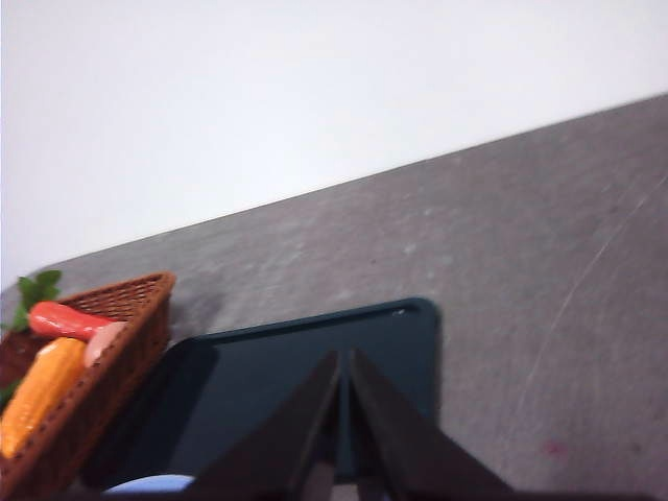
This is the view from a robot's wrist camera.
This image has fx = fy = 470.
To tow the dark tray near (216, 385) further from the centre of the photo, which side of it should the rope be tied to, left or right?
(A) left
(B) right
(A)
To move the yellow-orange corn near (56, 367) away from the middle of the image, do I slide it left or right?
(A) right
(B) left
(B)
